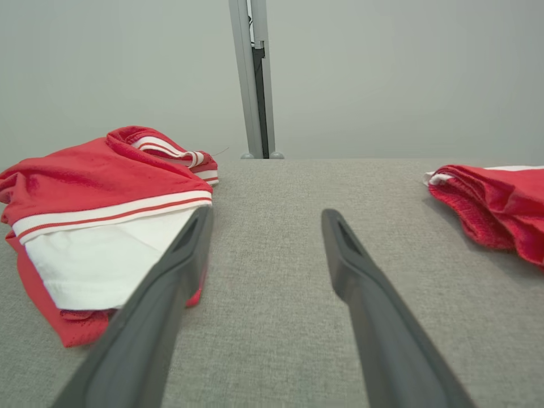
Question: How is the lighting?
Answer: The lighting is soft and even, with only faint shadows.

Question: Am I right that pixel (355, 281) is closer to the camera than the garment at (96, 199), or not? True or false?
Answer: True

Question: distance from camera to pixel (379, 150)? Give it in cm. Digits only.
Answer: 67.1

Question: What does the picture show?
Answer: Two crumpled pieces of red and white fabric lie on a grey surface, with two dark gripper fingers in the foreground.

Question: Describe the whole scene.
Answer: A grey, fabric-like surface holds a folded red and white cloth on the left and another red one with white at the right edge. Two dark grey gripper fingers reach in from the bottom. Behind the surface are a plain pale wall and a metal post with a dark cable.

